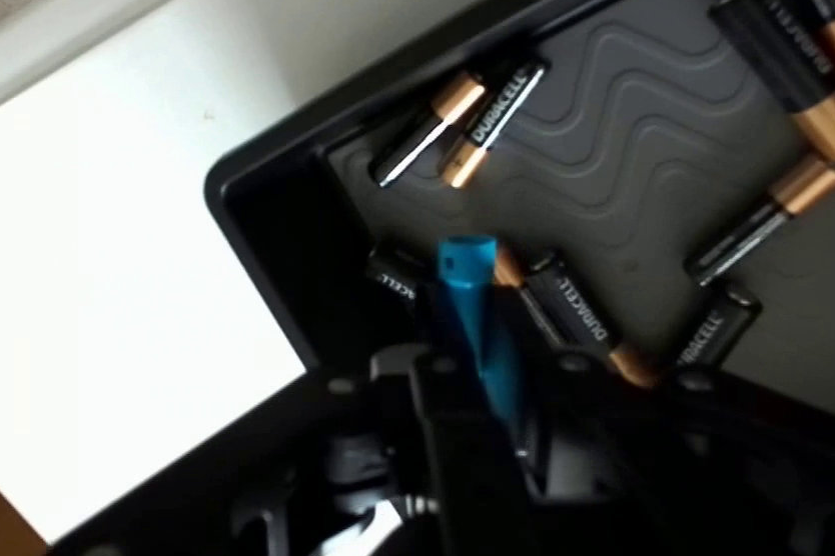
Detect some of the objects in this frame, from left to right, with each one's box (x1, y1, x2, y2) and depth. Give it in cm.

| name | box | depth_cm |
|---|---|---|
| Duracell battery | [364, 244, 428, 304] | 23.6 |
| Duracell battery | [369, 72, 486, 188] | 20.3 |
| Duracell battery | [441, 57, 550, 189] | 20.0 |
| Duracell battery | [526, 251, 658, 388] | 22.3 |
| Duracell battery | [660, 284, 762, 373] | 21.3 |

